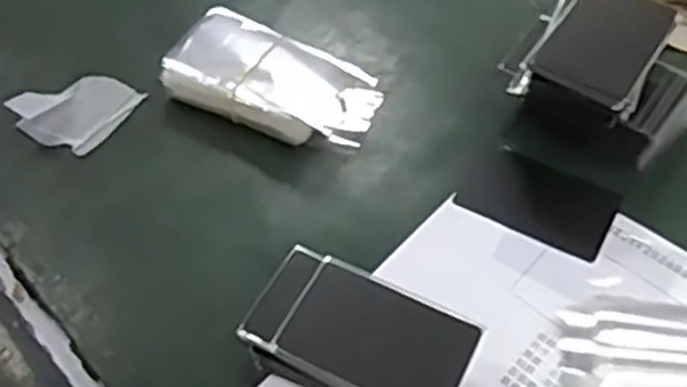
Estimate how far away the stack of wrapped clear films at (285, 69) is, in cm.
52.9
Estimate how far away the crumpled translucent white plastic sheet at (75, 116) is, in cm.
52.5
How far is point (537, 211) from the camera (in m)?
0.48
